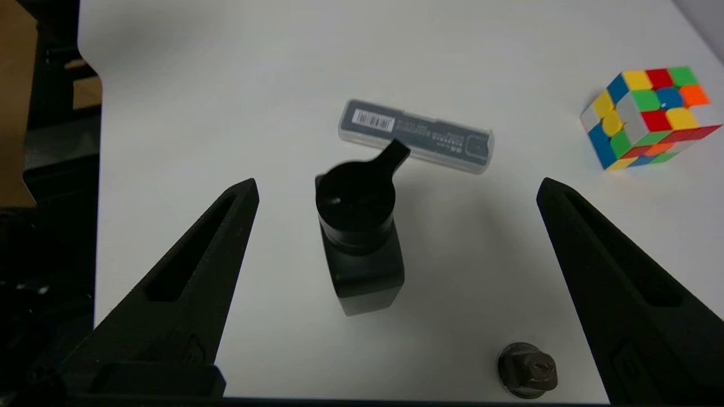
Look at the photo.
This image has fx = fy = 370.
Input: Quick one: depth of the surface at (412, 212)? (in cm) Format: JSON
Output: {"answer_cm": 28.9}
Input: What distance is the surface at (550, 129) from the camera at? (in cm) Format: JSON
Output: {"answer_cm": 32.6}
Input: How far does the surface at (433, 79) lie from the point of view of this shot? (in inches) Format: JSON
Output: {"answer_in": 13.6}
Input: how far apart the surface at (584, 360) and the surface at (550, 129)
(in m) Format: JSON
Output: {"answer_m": 0.191}
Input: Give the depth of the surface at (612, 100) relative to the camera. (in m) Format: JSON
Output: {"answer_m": 0.291}
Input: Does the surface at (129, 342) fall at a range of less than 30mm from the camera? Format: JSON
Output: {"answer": false}
